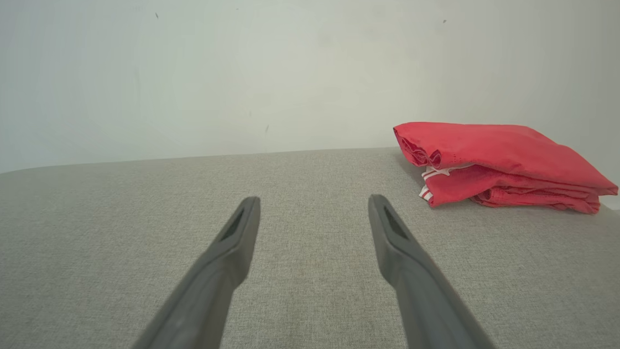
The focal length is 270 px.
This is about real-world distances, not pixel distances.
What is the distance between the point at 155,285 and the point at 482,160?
0.323m

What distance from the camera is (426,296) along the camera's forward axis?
2.52 inches

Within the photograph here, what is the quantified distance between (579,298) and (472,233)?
9.4 cm

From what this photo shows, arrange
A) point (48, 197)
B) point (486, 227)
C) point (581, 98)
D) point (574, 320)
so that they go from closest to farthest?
point (574, 320) → point (486, 227) → point (48, 197) → point (581, 98)

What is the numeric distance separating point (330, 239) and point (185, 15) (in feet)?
1.860

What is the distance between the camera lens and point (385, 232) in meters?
0.088

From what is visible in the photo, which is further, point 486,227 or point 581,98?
point 581,98

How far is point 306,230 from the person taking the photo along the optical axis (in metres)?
0.271

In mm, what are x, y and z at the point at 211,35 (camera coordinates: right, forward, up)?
(-202, 591, 286)

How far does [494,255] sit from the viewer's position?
229 mm

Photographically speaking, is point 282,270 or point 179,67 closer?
point 282,270

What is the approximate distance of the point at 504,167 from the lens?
0.266 m

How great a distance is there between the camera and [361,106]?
625 millimetres

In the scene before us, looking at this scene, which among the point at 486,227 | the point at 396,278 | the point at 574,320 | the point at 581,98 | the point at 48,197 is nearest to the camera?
the point at 396,278

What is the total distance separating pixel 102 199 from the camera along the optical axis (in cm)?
35.4

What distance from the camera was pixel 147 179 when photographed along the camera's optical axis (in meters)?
0.407

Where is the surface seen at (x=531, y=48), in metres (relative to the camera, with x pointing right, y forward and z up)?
(0.462, 0.550, 0.264)

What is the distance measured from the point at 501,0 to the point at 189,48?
636 mm

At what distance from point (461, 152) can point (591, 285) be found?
0.511 ft

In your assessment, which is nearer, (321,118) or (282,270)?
(282,270)

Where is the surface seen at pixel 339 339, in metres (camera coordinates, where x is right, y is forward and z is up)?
(0.021, 0.177, -0.114)

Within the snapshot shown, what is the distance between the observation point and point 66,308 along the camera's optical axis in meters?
0.210

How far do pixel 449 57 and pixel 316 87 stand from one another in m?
0.289
